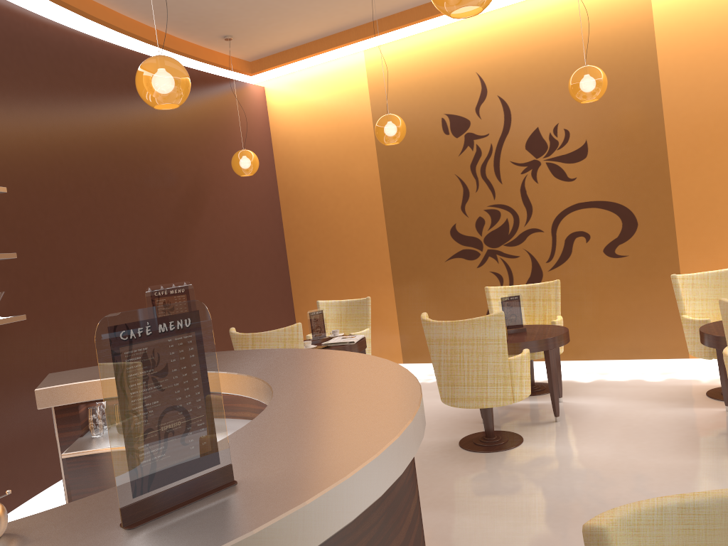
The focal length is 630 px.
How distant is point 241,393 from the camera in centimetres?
274

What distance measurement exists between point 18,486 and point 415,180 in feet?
16.1

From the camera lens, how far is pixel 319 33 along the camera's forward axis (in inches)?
278

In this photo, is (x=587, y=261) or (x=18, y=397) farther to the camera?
(x=587, y=261)

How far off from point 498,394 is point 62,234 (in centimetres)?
367

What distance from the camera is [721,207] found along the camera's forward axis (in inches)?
229

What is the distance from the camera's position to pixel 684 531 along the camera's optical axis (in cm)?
127

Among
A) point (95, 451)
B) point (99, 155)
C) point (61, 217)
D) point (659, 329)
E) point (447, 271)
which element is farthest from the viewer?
point (447, 271)

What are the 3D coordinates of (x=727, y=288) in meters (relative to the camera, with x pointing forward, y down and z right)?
(5.36, 0.13, 3.09)

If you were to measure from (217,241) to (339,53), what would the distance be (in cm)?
266

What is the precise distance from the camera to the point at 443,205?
23.5 feet

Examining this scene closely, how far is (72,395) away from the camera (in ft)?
10.0

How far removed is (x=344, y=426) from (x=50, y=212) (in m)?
4.23

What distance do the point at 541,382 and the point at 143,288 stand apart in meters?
4.01

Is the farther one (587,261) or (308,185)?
(308,185)

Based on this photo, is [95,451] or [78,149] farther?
[78,149]

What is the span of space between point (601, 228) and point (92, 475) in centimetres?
521

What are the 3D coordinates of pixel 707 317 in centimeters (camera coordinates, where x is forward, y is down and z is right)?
(539, 38, 293)

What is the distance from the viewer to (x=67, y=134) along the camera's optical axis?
534 cm

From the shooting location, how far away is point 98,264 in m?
5.53

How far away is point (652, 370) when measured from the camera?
6.20m

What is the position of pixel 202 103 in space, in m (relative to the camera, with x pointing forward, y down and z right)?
(7.18, -1.93, -1.84)

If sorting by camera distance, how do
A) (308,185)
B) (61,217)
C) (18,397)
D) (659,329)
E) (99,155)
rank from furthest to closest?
(308,185) > (659,329) > (99,155) > (61,217) > (18,397)
